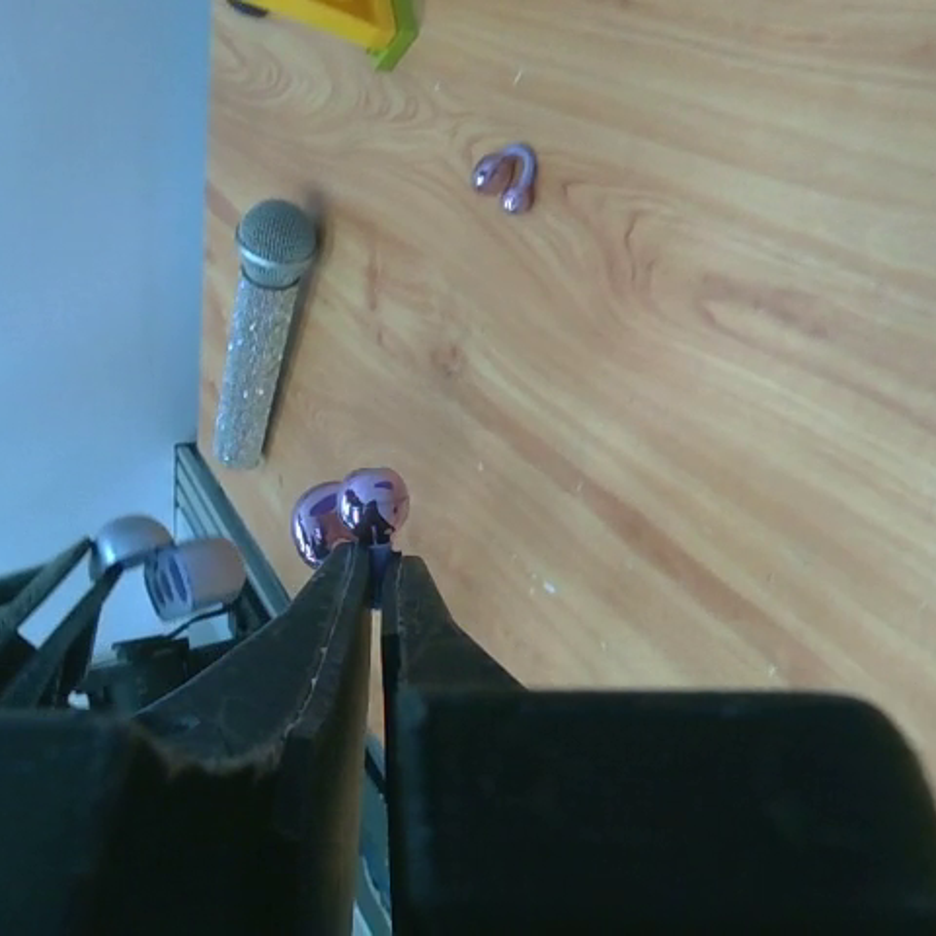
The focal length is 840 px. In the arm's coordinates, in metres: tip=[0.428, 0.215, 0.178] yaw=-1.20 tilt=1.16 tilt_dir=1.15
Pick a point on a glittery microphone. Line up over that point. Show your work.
Glittery microphone: at (273, 229)
Spot straight below the gripper: (895, 473)
Gap right in the picture ≈ -0.369 m
Gap up in the picture ≈ 0.099 m
Picture right, in the arm's axes = (cos(yaw), sin(yaw)) = (cos(-1.20), sin(-1.20)) = (0.362, -0.932)
Picture up, in the arm's axes = (-sin(yaw), cos(yaw)) = (0.932, 0.362)
Move = gap right × picture right + gap up × picture up = -0.369 × (0.362, -0.932) + 0.099 × (0.932, 0.362) = (-0.041, 0.380) m
Goal = tip + move = (0.428, 0.215) + (-0.041, 0.380) = (0.387, 0.595) m
Distance to move = √((-0.041)² + 0.380²) = 0.382 m
Already lined up (within 0.02 m)? 0.382 ≥ 0.02, so no
